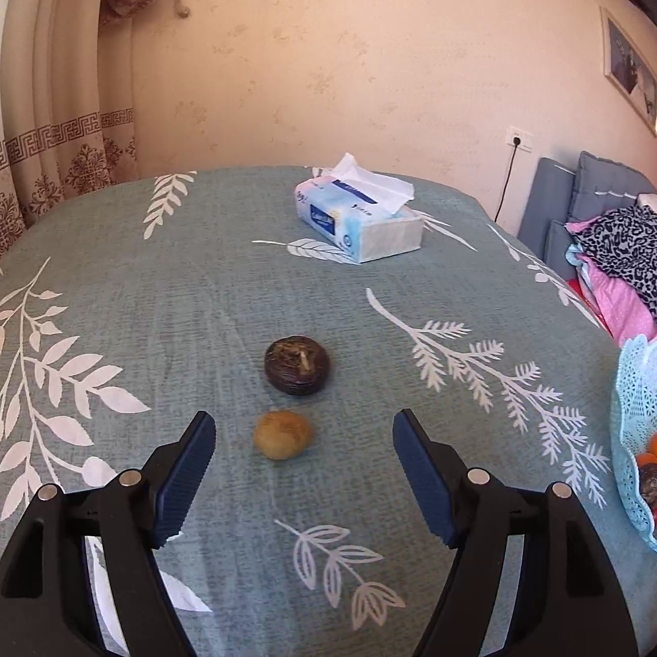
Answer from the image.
So between the small tan fruit @ <283, 434> and the dark round fruit @ <297, 363>, which one is the smaller item in reality?
The small tan fruit.
does moving the tissue pack @ <336, 208> to the small tan fruit @ <283, 434> mean bringing it closer to the camera or farther from the camera?
Closer.
To land on the tissue pack @ <336, 208>, should the small tan fruit @ <283, 434> move up or down on screen?
Up.
If the robot picked up the tissue pack @ <336, 208> and set it down at the dark round fruit @ <297, 363>, would the object move farther from the camera or closer to the camera?
Closer.
The dark round fruit @ <297, 363> is the goal: which vertical direction on screen gets the tissue pack @ <336, 208> there?
Down.
